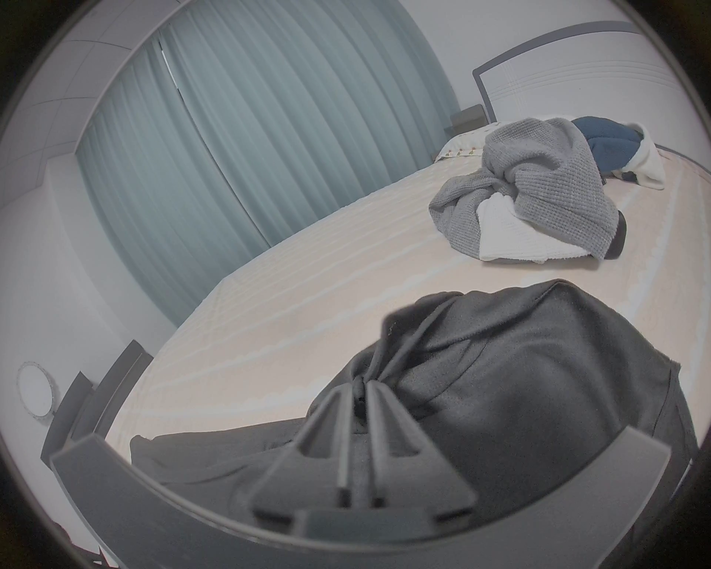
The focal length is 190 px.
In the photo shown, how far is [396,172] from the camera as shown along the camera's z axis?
116.9 cm

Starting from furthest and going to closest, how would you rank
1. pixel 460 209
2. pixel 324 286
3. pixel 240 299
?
pixel 240 299, pixel 324 286, pixel 460 209

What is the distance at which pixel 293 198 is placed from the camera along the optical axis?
1184mm

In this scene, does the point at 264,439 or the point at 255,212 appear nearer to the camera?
the point at 264,439

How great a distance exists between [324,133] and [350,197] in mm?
450

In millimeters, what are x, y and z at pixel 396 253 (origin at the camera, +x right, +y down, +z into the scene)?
(58, -43, 269)

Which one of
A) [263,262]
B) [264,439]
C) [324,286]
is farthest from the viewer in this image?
[263,262]

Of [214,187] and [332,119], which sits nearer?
[332,119]

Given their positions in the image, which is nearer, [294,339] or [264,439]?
[264,439]

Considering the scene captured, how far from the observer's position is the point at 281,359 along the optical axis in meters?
0.197

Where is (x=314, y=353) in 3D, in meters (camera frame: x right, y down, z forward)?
(-0.041, 0.068, 0.182)

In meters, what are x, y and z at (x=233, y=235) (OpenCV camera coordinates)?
(-0.911, -0.364, 1.271)

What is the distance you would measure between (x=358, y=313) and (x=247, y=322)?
0.245 m

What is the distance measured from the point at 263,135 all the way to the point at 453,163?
1.135 m

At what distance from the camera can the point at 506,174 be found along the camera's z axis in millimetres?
152

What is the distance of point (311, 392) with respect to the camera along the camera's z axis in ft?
0.475

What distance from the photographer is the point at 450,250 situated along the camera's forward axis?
213 mm

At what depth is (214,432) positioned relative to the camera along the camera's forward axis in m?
0.137

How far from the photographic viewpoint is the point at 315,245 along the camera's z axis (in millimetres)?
551

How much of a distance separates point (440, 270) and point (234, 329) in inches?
14.48

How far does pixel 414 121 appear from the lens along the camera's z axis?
101.8 centimetres

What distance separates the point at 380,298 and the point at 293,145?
1281mm

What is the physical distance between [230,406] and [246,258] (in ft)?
4.685
